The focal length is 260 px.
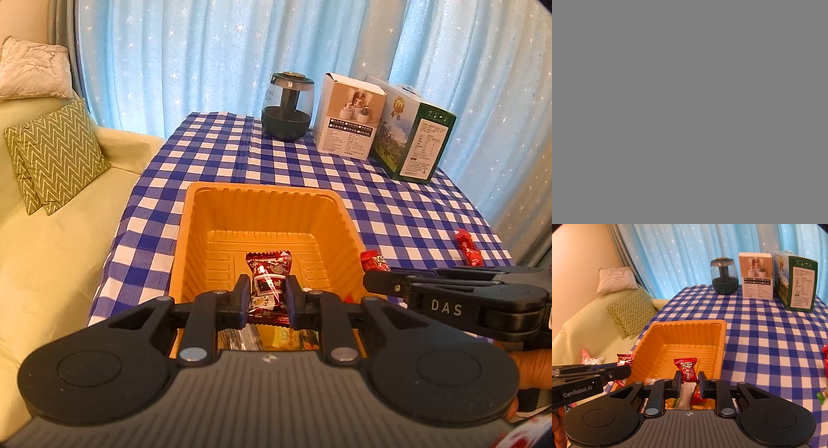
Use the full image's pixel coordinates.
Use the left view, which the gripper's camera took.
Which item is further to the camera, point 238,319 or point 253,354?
point 238,319

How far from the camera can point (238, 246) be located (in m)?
0.35

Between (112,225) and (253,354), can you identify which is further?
(112,225)

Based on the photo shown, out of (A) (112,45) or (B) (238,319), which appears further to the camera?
(A) (112,45)

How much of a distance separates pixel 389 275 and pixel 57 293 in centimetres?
82.7

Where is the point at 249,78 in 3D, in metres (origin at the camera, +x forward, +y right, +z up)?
(0.817, -0.070, 0.494)

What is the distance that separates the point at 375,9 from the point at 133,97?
1.03m

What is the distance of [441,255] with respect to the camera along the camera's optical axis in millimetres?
395

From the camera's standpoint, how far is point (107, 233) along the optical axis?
74.7 cm

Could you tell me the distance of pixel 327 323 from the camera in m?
0.08

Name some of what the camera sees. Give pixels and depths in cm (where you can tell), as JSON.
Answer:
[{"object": "dark red foil-wrapped candy", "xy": [268, 287], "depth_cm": 14.9}, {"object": "dark glass jar", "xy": [288, 106]}, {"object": "green carton", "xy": [412, 137], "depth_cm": 49.3}, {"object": "orange ribbed plastic tray", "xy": [198, 241], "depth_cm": 30.1}, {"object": "blue-and-white checked table", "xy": [396, 206], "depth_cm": 48.3}, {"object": "zigzag-pattern cushion", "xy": [57, 154], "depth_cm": 73.0}]

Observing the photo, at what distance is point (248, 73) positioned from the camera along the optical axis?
80.5 cm

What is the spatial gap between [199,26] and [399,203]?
0.88 meters

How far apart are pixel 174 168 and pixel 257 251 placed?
9.62 inches

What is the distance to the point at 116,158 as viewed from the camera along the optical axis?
990 millimetres

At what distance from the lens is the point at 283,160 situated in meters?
0.55

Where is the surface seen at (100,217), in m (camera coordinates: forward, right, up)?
(0.782, -0.607, 0.000)

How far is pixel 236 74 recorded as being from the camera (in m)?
0.83
